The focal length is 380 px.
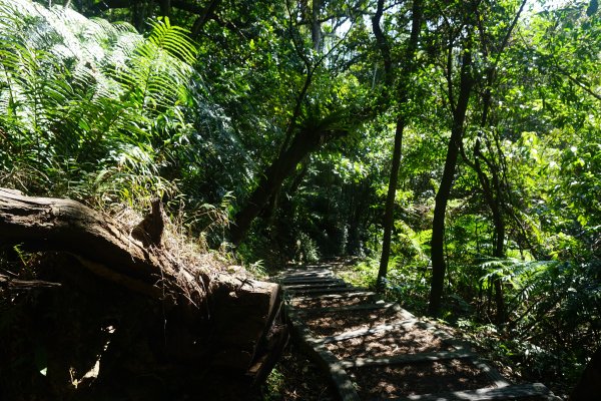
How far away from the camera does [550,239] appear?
21.3 ft

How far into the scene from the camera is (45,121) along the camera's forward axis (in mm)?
2389

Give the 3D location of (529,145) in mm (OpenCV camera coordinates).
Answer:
(3461, -826, 5730)

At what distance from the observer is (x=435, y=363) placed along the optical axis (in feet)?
12.4

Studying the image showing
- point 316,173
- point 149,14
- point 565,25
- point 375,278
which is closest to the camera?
point 565,25

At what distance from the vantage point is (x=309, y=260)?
13.2 m

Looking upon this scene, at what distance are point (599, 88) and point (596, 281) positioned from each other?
4.21 m

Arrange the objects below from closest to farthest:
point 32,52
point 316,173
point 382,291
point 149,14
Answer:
1. point 32,52
2. point 149,14
3. point 382,291
4. point 316,173

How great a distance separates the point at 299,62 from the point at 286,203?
7.79m

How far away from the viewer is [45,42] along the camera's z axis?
2.91 metres

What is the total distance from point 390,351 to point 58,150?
11.9 ft

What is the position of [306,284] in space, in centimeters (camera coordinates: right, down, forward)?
(11, 173, 783)

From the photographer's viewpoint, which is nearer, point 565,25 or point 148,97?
point 148,97

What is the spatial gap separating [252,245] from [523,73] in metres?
6.96

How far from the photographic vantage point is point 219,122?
14.9 ft

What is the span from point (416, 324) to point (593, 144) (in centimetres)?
332

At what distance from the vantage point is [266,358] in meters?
2.59

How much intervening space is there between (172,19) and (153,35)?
3.62 meters

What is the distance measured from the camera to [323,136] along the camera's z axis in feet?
23.3

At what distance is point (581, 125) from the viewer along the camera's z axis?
17.0ft

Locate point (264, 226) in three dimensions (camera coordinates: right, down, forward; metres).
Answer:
(-1.05, 0.76, 11.24)

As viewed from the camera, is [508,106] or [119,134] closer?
[119,134]

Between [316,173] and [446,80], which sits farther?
[316,173]
